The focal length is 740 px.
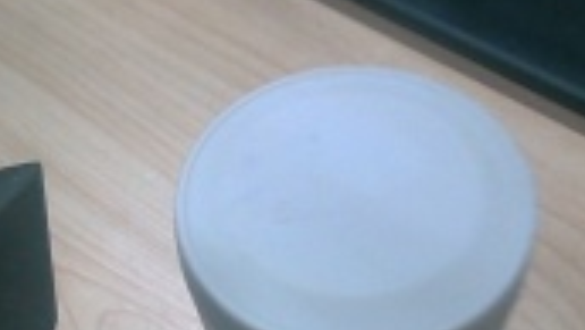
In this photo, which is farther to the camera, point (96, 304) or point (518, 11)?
point (518, 11)

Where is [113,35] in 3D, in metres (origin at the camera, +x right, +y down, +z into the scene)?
(-0.099, -0.072, 0.409)

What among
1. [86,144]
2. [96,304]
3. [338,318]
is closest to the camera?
[338,318]

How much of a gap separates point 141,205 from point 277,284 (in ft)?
0.685

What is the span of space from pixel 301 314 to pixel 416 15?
10.85 inches

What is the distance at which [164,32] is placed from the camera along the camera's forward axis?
0.407 metres

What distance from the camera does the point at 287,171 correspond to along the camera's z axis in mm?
143

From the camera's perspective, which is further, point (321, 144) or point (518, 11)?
point (518, 11)

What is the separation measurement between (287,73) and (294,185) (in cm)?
23.8

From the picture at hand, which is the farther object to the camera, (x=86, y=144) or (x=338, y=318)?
(x=86, y=144)

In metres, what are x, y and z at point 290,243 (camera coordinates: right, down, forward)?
(0.000, 0.014, 0.133)

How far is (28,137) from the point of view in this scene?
0.362 metres

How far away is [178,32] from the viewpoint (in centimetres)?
40.6

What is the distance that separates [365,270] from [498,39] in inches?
9.99

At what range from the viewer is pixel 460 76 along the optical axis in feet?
1.167

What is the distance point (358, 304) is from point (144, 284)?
18.9cm

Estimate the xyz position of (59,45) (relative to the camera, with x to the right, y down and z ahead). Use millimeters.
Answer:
(-128, -66, 408)

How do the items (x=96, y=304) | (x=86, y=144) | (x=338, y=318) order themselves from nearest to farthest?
(x=338, y=318) → (x=96, y=304) → (x=86, y=144)

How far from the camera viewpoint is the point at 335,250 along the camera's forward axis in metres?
0.131

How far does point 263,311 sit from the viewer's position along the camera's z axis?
4.89 inches

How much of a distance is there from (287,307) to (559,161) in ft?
0.742

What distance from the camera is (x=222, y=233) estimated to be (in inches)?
5.32

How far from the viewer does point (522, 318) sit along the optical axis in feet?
0.880
